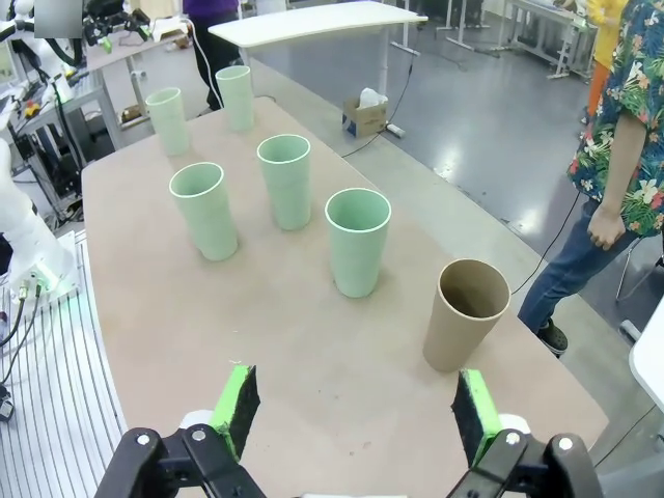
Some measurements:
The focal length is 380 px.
Point x=94, y=224 nearer to the lens than point x=472, y=248? Answer in JSON.
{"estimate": true}

What's the depth of point x=561, y=70 in this frame? [feet] Roughly is fine. Answer in JSON.
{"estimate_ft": 12}

Estimate the camera's range to point x=620, y=63. [feet] Roughly is fine. Answer in JSON.
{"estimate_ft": 2}

Give the 3D distance separating point x=94, y=224 and point x=561, y=70. [feet] Roughly is fine. Answer in JSON.
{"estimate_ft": 17}

distance point x=472, y=248 and point x=368, y=140
[feet] Roughly is fine. Answer in JSON.
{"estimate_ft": 4}

Point x=368, y=140 or point x=420, y=46, farther from camera? Answer in JSON.
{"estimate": "point x=420, y=46"}

How far into the scene is point x=402, y=158, counting from the camera? [feet] Roughly is fine. Answer in JSON.
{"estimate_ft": 8}

